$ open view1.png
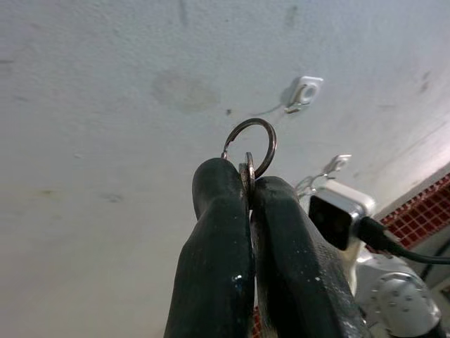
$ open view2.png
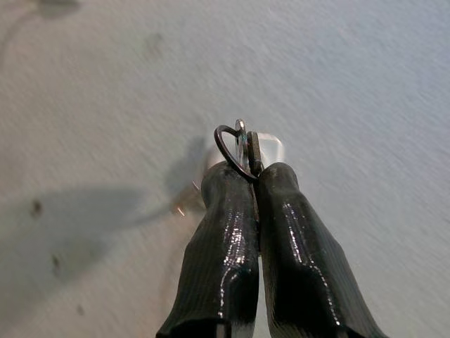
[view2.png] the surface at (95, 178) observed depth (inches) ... 6.5
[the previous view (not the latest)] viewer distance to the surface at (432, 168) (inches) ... 34.8
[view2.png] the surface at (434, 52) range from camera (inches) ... 6.8
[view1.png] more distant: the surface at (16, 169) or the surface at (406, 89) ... surface at (406, 89)
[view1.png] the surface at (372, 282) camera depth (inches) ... 11.4
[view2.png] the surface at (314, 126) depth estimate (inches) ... 6.3
